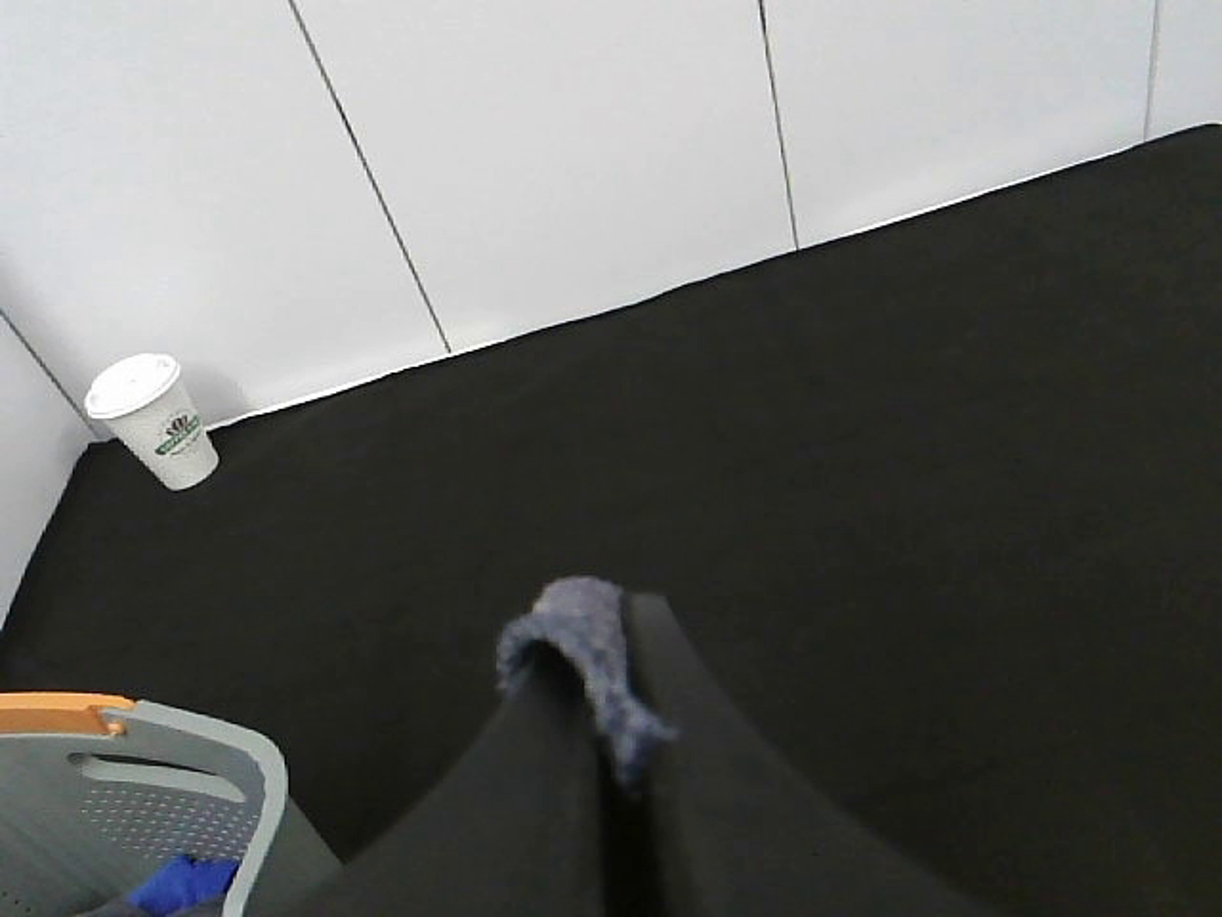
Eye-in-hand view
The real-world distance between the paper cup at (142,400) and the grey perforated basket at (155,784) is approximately 19.0 inches.
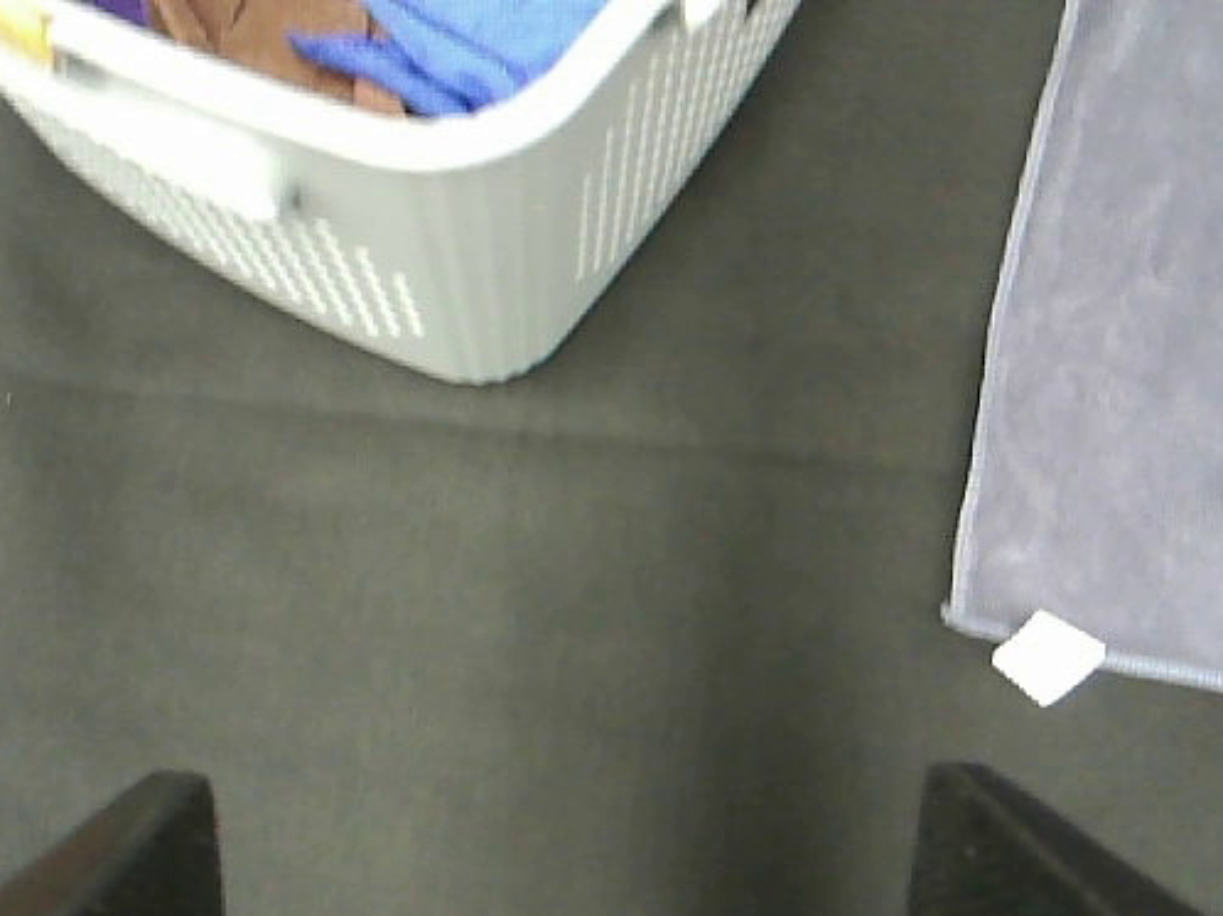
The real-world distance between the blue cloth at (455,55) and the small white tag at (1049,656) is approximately 11.8 inches.
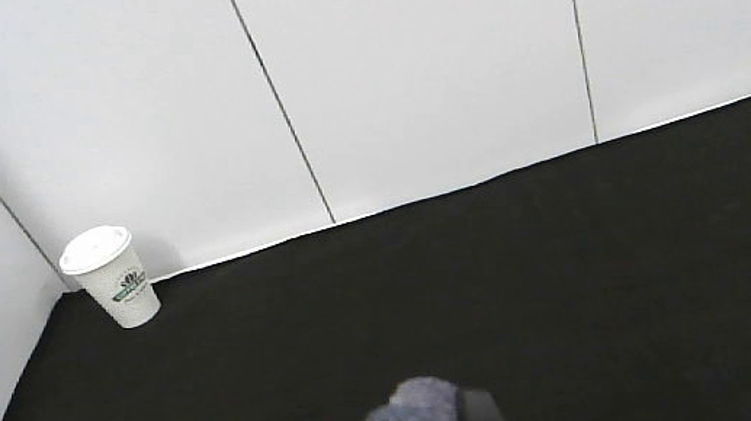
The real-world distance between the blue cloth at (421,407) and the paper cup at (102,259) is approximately 35.7 inches.
